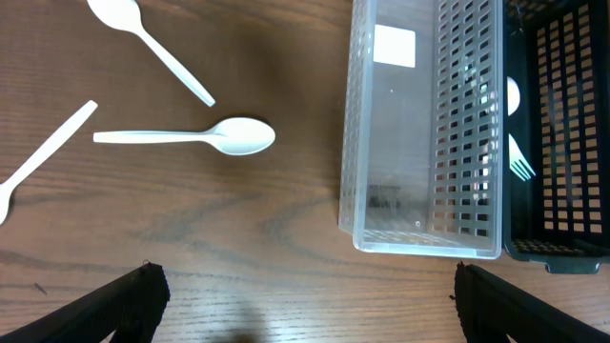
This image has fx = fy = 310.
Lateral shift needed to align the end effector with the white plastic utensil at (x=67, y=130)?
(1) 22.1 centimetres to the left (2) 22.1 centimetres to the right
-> 1
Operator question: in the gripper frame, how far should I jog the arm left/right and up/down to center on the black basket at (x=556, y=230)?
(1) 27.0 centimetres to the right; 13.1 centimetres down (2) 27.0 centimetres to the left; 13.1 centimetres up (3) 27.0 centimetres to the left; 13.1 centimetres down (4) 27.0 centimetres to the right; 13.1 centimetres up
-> 1
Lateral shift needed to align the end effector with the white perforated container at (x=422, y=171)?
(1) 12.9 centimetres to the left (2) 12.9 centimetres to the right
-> 2
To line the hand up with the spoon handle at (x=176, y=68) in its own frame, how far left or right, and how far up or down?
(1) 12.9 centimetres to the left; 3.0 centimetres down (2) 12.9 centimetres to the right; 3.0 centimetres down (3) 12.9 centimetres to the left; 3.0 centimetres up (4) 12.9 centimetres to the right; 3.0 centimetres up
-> 3
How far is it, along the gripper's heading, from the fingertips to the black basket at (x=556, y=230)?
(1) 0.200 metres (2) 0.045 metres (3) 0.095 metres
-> 1
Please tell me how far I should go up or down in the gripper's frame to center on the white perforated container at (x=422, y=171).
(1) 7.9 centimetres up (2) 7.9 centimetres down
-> 2
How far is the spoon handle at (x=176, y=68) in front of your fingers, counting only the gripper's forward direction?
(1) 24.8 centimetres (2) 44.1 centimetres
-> 1
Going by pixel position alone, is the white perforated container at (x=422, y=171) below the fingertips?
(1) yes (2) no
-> 2
